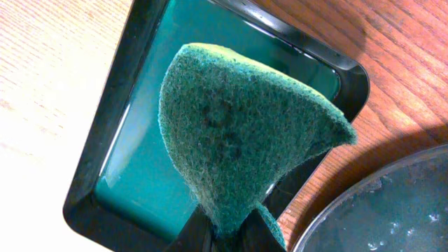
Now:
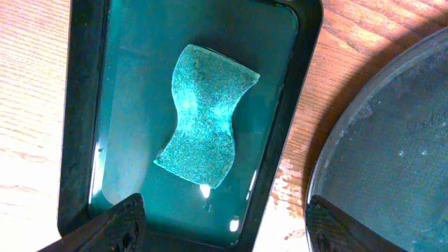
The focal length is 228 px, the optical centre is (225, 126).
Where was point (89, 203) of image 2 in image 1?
[94, 190]
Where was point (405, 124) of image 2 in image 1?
[408, 206]
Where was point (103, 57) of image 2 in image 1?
[142, 65]
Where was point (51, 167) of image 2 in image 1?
[66, 148]
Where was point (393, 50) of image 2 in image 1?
[422, 137]
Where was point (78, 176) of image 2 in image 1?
[91, 168]
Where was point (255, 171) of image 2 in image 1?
hidden
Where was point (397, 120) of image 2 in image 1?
[401, 201]
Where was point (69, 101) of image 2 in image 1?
[101, 106]
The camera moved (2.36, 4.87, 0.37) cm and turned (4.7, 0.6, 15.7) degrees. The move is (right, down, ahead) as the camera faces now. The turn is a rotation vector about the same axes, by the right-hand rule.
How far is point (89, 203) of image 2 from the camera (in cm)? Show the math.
Match in image 1: (94, 190)
Lens distortion: small
Without the rotation = (94, 190) rotated by (-4.7, -0.6, -15.7) degrees = (112, 246)
Shift in y = 246 - 203 = 43 px
Pixels from centre = 246 - 126 = 120 px
Depth = (focal length · move down - pixels from centre · move ahead) / shift = (228 · 4.87 - 120 · 0.37) / 43 = (1110.36 - 44.4) / 43 = 1065.96 / 43 = 24.8 cm
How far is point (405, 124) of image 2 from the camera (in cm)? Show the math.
Match in image 1: (408, 206)
Lens distortion: small
Without the rotation = (408, 206) rotated by (-4.7, -0.6, -15.7) degrees = (426, 173)
Shift in y = 173 - 124 = 49 px
Pixels from centre = 173 - 126 = 47 px
Depth = (focal length · move down - pixels from centre · move ahead) / shift = (228 · 4.87 - 47 · 0.37) / 49 = (1110.36 - 17.39) / 49 = 1092.97 / 49 = 22.3 cm
